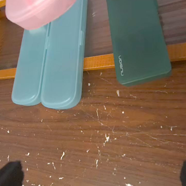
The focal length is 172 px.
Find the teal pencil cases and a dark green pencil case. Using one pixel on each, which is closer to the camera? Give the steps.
Teal pencil cases: pixel (64, 47), depth ~ 30.3 cm
Dark green pencil case: pixel (136, 26), depth ~ 23.7 cm
Compare the depths: 23.7 < 30.3
Closer to the camera: dark green pencil case
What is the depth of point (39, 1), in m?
0.14
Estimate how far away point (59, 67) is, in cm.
29.6
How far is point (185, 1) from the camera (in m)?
0.25
